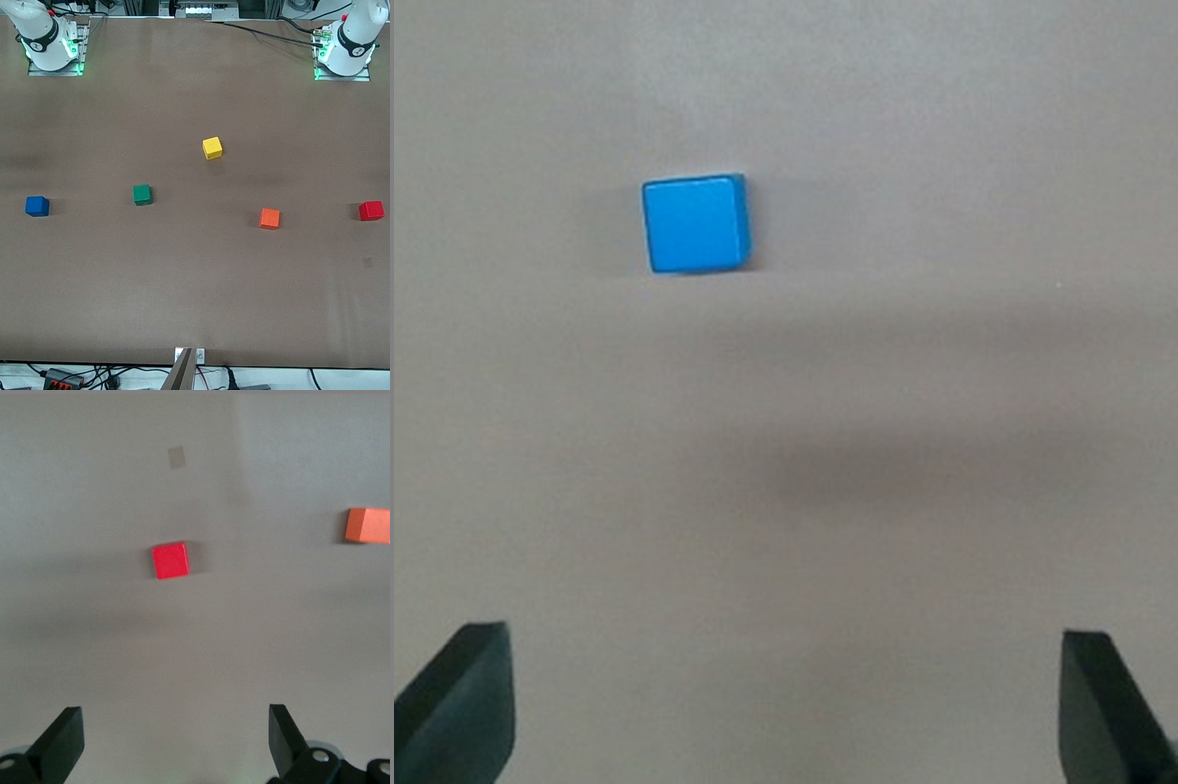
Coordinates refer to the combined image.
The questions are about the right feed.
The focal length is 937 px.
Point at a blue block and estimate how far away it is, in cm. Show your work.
Position in the image: (699, 225)
Edges: (646, 231), (749, 220)
Apparent span = sqrt((749 - 646)^2 + (231 - 220)^2) = 104 px
Physical span: about 5.6 cm
Distance = focal length * physical span / apparent span = 937 * 5.6 / 104 = 50.5 cm
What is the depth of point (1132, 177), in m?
0.545
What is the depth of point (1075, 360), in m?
0.564
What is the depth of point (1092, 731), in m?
0.129
